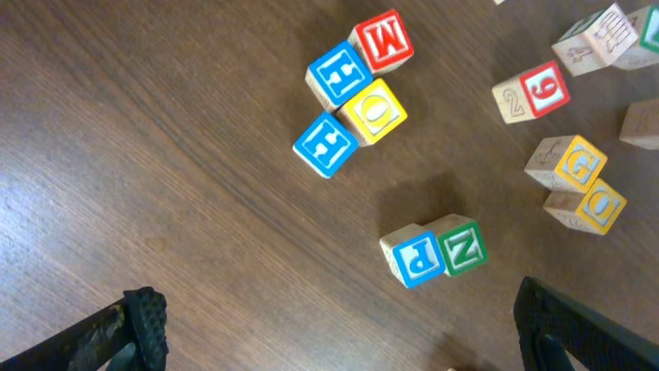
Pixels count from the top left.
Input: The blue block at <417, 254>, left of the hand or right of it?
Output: From what I can see, right.
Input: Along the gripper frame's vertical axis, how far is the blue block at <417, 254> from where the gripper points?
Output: The TCP, moving up or down in the end effector's frame to center on the blue block at <417, 254>, needs to go 6.2 cm down.
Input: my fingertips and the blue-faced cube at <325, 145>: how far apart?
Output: The fingertips are 12.4 cm from the blue-faced cube at <325, 145>.
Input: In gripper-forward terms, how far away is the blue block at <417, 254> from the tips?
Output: 10.5 cm from the fingertips.
